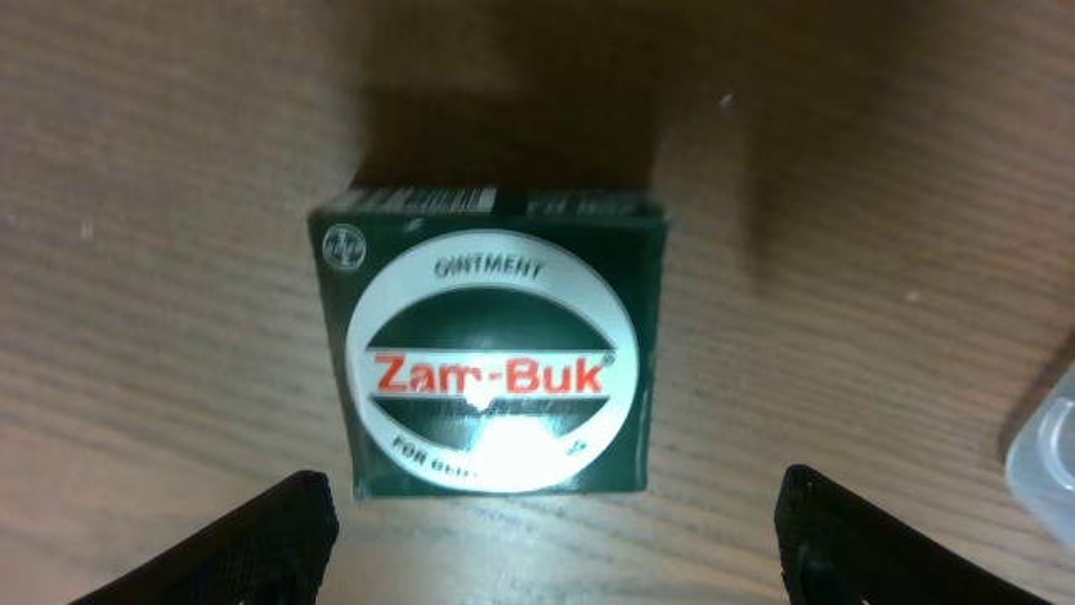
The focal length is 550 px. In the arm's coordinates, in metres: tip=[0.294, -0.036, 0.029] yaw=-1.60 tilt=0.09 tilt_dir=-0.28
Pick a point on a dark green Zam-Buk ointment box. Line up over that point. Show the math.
Dark green Zam-Buk ointment box: at (487, 343)
Going straight down, the gripper lands at: (533, 458)
Gap right in the image ≈ -0.009 m
Gap up in the image ≈ 0.025 m
Image right, in the arm's axes = (cos(yaw), sin(yaw)) = (cos(-1.60), sin(-1.60)) = (-0.029, -1.000)
Image up, in the arm's axes = (-sin(yaw), cos(yaw)) = (1.000, -0.029)
Move = gap right × image right + gap up × image up = -0.009 × (-0.029, -1.000) + 0.025 × (1.000, -0.029) = (0.025, 0.008) m
Target = tip + move = (0.294, -0.036) + (0.025, 0.008) = (0.319, -0.028) m
Distance to move = √(0.025² + 0.008²) = 0.026 m
Already lined up (within 0.02 m)? 0.026 ≥ 0.02, so no
